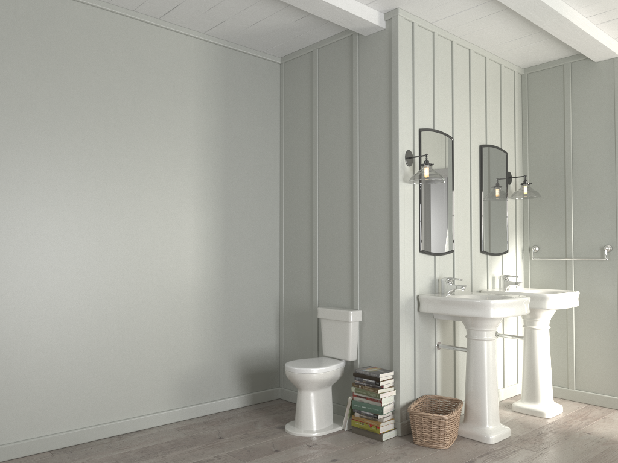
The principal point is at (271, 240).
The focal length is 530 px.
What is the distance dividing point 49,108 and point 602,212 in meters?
4.05

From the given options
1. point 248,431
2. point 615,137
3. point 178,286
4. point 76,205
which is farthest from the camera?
point 615,137

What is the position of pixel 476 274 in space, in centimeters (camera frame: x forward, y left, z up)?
(407, -156, -26)

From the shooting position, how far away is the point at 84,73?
3.33 meters

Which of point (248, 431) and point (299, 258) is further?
point (299, 258)

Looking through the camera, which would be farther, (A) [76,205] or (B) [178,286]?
(B) [178,286]

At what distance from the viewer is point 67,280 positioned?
10.6 feet

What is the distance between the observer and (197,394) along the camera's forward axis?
12.5 ft

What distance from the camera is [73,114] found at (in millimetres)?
3284

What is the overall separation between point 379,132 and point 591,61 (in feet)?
6.65

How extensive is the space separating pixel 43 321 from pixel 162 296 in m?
0.79

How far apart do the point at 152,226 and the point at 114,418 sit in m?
1.27

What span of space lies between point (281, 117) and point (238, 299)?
1.53 m

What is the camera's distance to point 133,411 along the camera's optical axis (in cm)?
350

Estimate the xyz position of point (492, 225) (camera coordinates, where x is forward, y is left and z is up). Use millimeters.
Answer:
(4212, -1741, 116)

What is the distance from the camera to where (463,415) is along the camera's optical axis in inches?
152

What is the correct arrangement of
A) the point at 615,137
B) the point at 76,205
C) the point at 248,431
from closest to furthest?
the point at 76,205, the point at 248,431, the point at 615,137

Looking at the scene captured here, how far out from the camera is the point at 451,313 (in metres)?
3.33

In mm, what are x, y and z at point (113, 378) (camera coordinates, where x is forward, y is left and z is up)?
(3414, 1016, -891)

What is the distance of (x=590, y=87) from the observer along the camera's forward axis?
422cm

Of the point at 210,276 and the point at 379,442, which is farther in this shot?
the point at 210,276

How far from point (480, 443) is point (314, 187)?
6.74 ft

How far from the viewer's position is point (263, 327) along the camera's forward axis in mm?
4220
